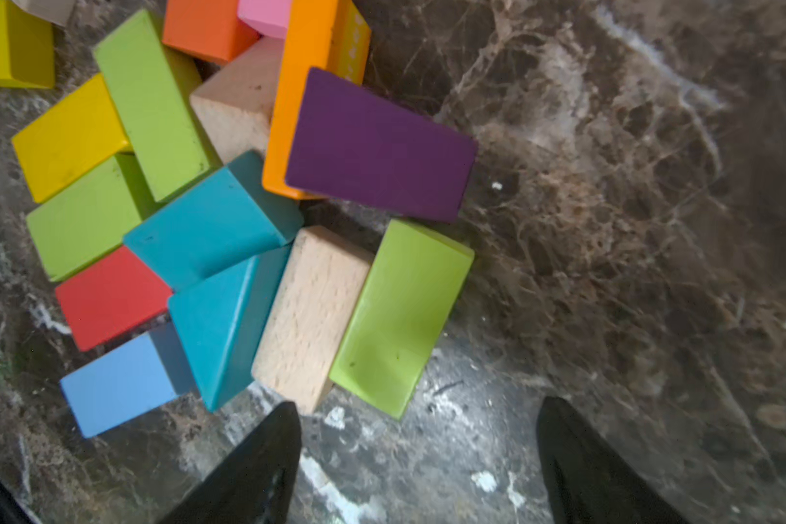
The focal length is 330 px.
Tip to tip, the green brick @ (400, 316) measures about 2.4 inches.
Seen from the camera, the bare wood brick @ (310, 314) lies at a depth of 4.7 inches.
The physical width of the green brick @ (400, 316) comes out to 1.2 inches.
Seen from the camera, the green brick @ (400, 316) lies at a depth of 4.4 inches.
